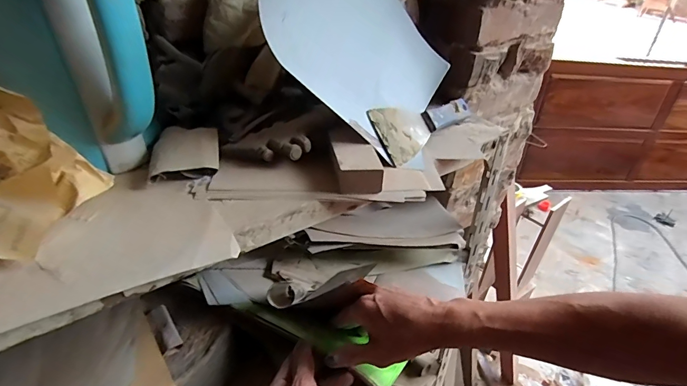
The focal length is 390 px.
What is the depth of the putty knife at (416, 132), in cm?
53.3
